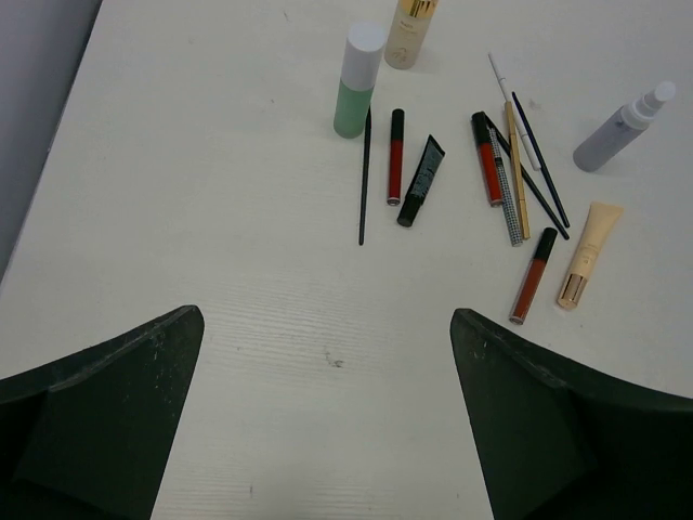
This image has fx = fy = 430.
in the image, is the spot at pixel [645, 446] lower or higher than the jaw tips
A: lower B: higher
A
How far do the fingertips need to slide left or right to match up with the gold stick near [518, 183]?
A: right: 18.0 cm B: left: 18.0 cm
A
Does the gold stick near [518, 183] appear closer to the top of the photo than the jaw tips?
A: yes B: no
A
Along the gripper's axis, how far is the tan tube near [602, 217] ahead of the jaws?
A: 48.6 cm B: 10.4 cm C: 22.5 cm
C
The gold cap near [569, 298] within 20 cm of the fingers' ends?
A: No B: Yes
A
